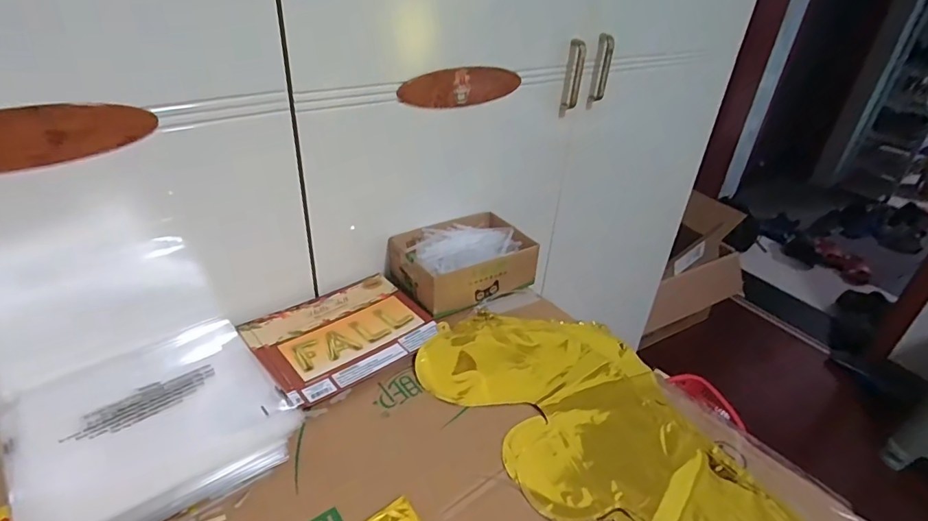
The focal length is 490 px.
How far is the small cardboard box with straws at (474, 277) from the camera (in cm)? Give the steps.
Opposite edges: (395, 284), (531, 238)
True span ≈ 21.1 cm
Span in the image = √((531 - 395)² + (284 - 238)²) = 144 px
Distance = focal length · true span / span in the image = 490 · 21.1 / 144 = 71.8 cm
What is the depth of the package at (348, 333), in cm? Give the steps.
Opposite edges: (265, 370), (414, 300)
True span ≈ 20.6 cm
Span in the image = √((414 - 265)² + (370 - 300)²) = 165 px
Distance = focal length · true span / span in the image = 490 · 20.6 / 165 = 61.2 cm
